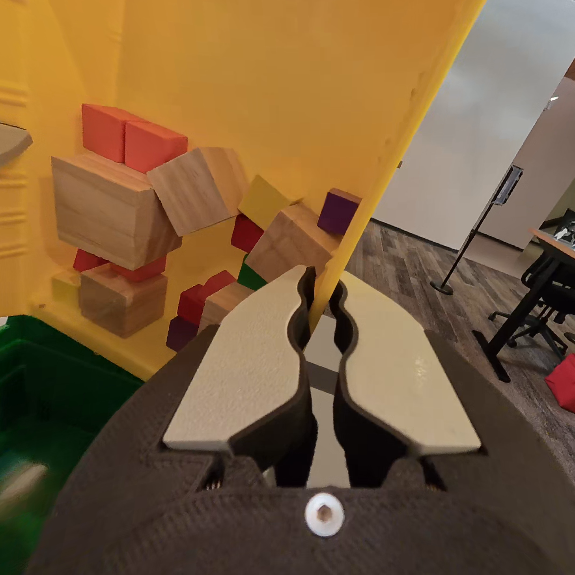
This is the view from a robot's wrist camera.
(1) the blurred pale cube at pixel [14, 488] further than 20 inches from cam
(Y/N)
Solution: N
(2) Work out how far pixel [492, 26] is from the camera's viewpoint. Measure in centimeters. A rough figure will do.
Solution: 334
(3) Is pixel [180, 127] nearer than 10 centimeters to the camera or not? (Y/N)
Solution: N
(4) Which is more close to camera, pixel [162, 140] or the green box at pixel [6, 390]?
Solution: pixel [162, 140]
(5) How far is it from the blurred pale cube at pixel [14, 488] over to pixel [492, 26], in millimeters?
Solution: 4967
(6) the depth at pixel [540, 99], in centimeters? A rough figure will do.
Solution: 349
